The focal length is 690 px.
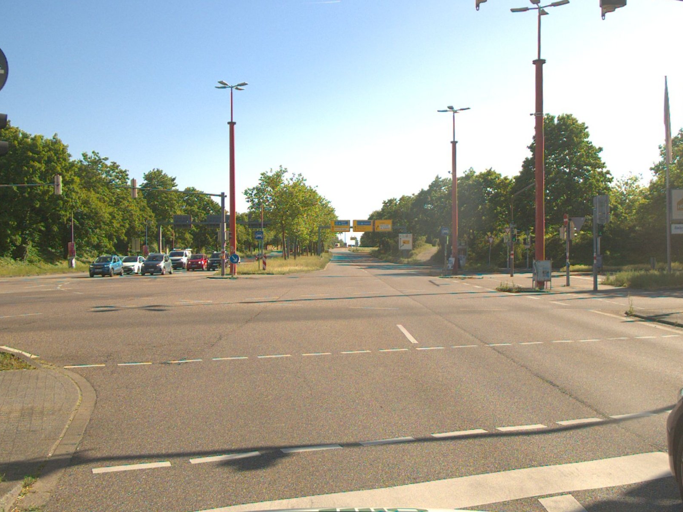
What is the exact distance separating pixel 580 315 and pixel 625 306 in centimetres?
326

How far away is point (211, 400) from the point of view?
7534mm

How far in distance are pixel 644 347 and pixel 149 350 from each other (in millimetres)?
8421

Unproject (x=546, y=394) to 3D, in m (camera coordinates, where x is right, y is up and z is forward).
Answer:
(2.32, -1.50, 7.83)

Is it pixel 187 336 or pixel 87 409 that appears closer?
pixel 87 409

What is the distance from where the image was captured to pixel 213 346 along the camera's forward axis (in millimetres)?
11672

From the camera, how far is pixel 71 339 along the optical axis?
1247 centimetres

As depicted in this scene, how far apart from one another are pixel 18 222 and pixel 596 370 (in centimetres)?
6537

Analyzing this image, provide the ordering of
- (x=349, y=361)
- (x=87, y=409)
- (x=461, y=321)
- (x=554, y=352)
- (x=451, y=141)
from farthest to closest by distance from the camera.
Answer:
(x=451, y=141) → (x=461, y=321) → (x=554, y=352) → (x=349, y=361) → (x=87, y=409)

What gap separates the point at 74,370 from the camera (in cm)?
946

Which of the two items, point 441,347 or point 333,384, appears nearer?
point 333,384

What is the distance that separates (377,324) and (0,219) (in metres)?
54.9

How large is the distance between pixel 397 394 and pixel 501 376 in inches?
74.2

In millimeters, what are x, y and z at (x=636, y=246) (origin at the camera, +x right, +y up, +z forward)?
(28853, 853, 67554)

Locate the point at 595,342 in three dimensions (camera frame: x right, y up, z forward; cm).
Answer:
(463, -151, 1260)

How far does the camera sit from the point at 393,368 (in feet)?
31.8

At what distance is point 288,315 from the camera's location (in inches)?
675

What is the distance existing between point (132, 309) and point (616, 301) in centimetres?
1549

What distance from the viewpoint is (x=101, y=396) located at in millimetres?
7712

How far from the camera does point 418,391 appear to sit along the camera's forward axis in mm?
7968

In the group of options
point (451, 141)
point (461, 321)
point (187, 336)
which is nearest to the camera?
point (187, 336)

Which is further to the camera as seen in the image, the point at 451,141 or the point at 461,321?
the point at 451,141

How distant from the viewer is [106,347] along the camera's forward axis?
11.7m
